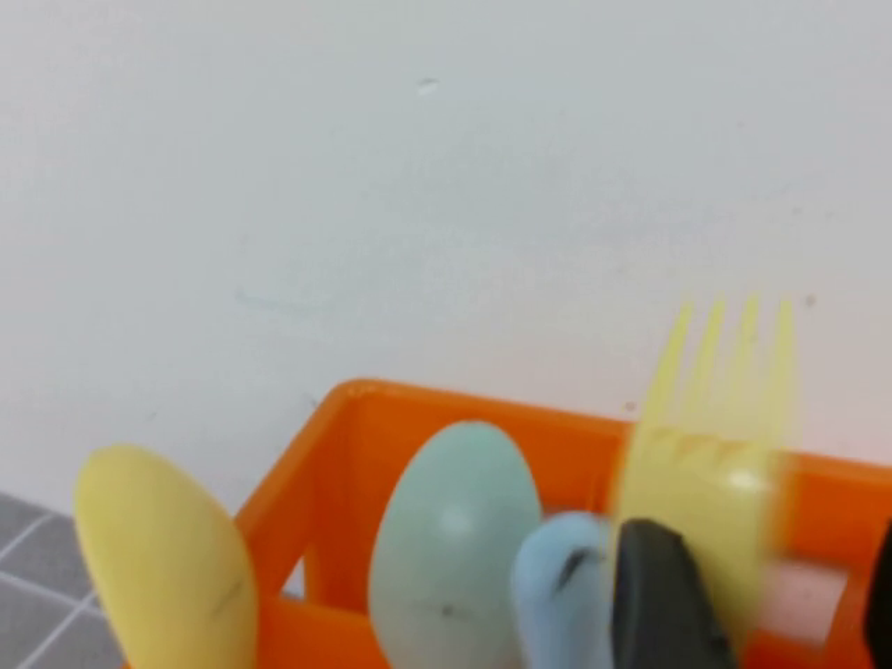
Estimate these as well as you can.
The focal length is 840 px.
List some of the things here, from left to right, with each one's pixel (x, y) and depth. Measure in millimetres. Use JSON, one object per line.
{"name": "yellow plastic spoon", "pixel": [172, 572], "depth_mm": 148}
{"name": "orange plastic bin", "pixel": [310, 527], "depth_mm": 228}

